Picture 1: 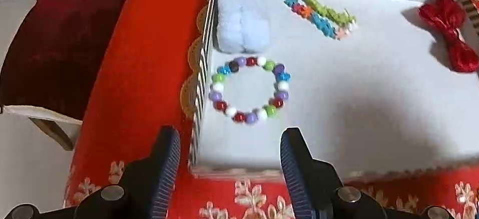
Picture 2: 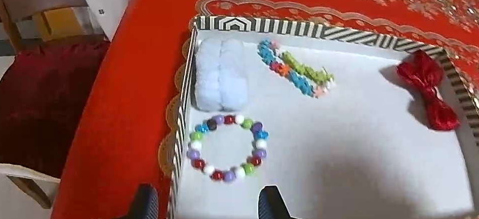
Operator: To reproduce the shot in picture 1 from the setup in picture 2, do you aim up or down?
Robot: Down
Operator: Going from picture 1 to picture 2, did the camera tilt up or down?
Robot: Up
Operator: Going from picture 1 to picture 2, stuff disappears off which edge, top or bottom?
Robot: Bottom
